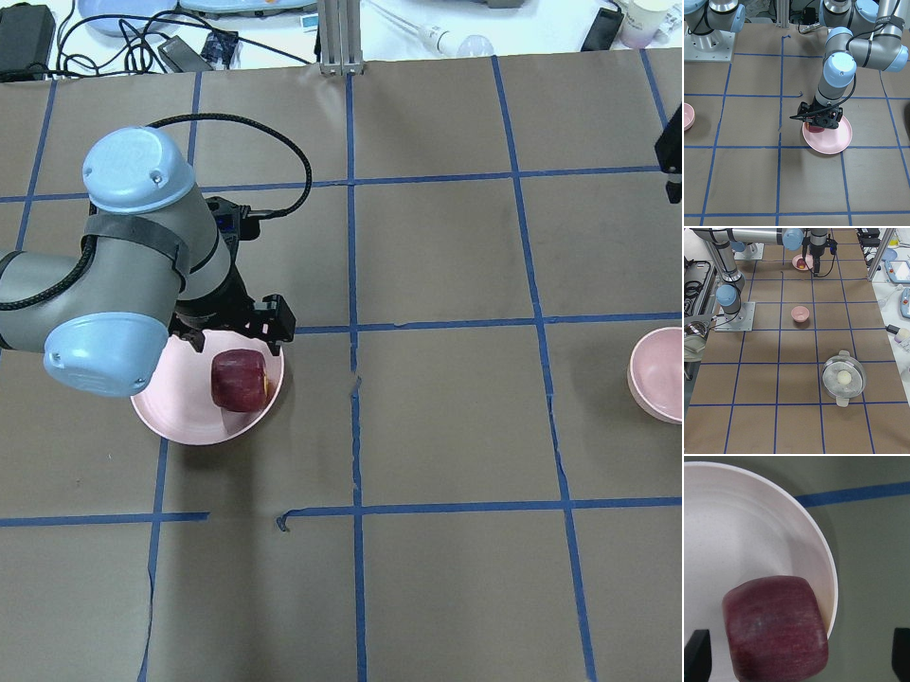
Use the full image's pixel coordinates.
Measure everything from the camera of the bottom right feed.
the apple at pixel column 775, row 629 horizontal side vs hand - left
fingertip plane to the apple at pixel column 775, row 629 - 2cm
